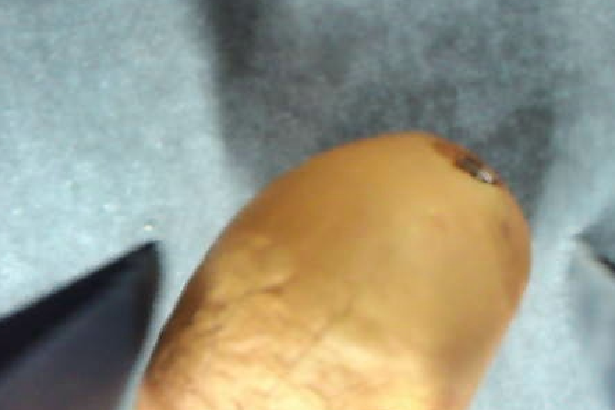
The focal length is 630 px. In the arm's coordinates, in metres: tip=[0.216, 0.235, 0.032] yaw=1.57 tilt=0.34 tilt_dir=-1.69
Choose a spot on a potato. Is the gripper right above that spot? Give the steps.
Potato: pixel (340, 292)
Going straight down, the gripper lands at: (382, 286)
Offset right in the picture ≈ -0.001 m
Offset up in the picture ≈ 0.010 m
Picture right, in the arm's axes = (cos(yaw), sin(yaw)) = (cos(1.57), sin(1.57)) = (0.001, 1.000)
Picture up, in the arm's axes = (-sin(yaw), cos(yaw)) = (-1.000, 0.001)
Move = offset right × picture right + offset up × picture up = -0.001 × (0.001, 1.000) + 0.010 × (-1.000, 0.001) = (-0.010, -0.001) m
Target = tip + move = (0.216, 0.235) + (-0.010, -0.001) = (0.206, 0.234) m
Distance to move = √((-0.010)² + (-0.001)²) = 0.010 m
Lined up (within 0.02 m)? 0.010 < 0.02, so yes
